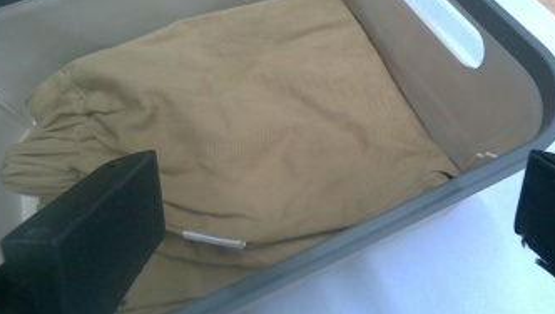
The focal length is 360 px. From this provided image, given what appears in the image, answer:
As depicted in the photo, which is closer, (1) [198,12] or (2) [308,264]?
(2) [308,264]

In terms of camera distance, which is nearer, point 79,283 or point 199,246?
point 79,283

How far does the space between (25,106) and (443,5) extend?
304mm

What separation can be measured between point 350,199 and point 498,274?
86mm

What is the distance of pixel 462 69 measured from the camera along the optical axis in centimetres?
18.0

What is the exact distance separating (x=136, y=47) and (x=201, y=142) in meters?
0.074

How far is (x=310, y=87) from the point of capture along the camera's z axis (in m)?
0.220

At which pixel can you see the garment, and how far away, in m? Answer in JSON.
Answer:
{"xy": [253, 124], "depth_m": 0.205}

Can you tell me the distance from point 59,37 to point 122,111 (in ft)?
0.222

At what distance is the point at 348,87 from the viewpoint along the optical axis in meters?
0.219

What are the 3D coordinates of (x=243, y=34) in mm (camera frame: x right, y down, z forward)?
(-21, -78, 229)

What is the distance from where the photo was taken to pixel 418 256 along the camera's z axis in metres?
0.190

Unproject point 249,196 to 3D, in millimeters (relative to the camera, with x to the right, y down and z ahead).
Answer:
(-14, 20, 193)

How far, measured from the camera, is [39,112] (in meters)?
0.221

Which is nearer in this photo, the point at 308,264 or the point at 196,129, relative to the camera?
the point at 308,264

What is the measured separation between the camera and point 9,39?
209mm

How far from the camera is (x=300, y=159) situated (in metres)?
0.199

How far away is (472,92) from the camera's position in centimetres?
17.8
